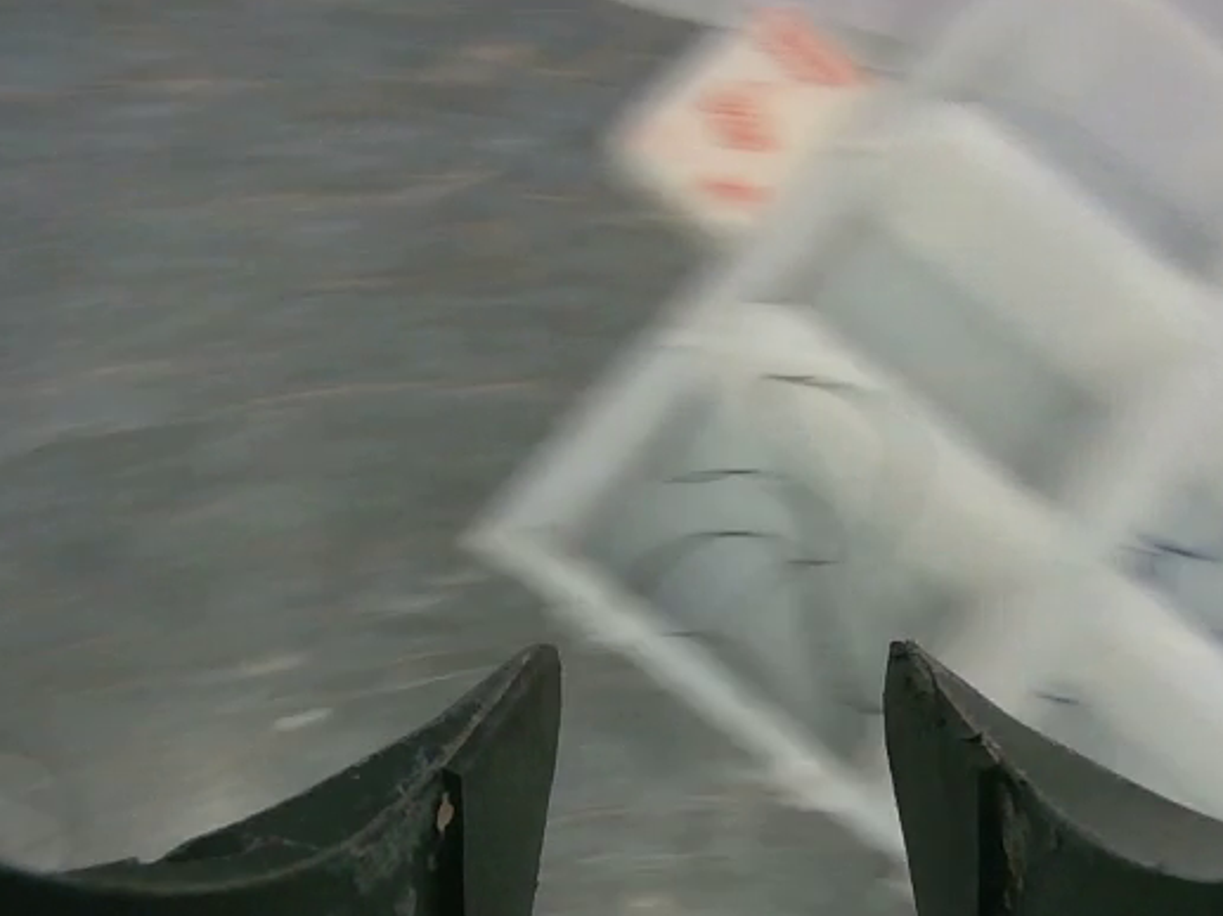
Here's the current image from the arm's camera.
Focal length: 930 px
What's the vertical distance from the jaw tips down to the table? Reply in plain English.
The drop is 8.9 inches.
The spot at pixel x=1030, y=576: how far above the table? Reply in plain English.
It's 2.8 inches up.
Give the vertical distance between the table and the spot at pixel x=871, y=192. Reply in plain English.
Its height is 1.0 inches.
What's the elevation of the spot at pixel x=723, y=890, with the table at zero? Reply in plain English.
Its height is 0.0 inches.
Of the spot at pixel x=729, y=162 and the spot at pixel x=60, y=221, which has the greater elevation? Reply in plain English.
The spot at pixel x=729, y=162 is higher.
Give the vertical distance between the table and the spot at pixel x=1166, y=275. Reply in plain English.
Its height is 3.1 inches.
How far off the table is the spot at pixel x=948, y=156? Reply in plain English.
Its height is 2.5 inches.
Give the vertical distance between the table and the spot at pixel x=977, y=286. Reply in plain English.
It's 0.6 inches up.
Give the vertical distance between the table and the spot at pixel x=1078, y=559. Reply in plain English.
Its height is 3.1 inches.
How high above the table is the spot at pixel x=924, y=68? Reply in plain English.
It's 1.4 inches up.
